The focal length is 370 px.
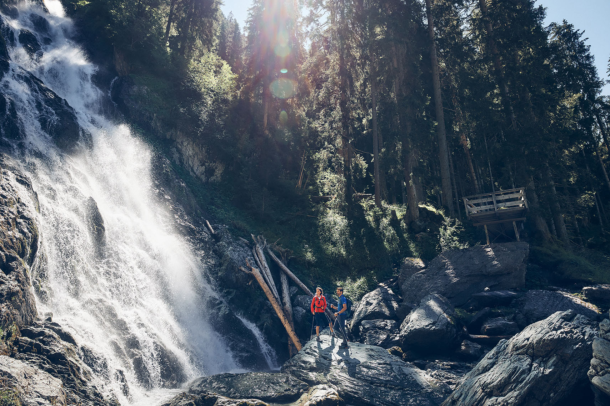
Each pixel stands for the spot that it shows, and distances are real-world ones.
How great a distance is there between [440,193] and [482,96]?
11770 millimetres

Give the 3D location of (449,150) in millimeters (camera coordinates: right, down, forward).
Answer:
(11933, -4435, 31457)

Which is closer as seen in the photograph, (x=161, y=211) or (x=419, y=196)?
(x=161, y=211)

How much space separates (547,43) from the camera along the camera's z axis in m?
22.8

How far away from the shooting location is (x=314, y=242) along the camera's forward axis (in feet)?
80.8

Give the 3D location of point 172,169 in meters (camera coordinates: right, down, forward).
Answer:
(-8.19, -2.05, 22.35)

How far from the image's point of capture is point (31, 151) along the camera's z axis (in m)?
14.7

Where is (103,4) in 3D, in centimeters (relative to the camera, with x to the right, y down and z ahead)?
(-1475, -1459, 2586)

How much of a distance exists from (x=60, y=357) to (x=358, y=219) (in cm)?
1952

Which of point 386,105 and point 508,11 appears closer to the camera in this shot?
point 508,11

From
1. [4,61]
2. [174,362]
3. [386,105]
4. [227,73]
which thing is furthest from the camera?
[227,73]

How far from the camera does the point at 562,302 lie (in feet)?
46.7

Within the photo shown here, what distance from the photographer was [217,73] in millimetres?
33388

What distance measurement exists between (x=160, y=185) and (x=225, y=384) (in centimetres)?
1266

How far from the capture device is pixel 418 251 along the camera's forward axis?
2236 centimetres

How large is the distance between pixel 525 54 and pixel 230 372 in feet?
75.8

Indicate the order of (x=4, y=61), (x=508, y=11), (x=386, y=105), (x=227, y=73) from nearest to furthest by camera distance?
(x=4, y=61) → (x=508, y=11) → (x=386, y=105) → (x=227, y=73)

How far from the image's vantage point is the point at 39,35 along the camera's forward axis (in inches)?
873

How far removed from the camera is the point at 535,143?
808 inches

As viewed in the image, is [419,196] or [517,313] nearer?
[517,313]

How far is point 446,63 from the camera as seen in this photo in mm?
24755

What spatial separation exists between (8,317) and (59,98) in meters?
14.1

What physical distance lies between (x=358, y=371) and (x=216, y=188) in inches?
687
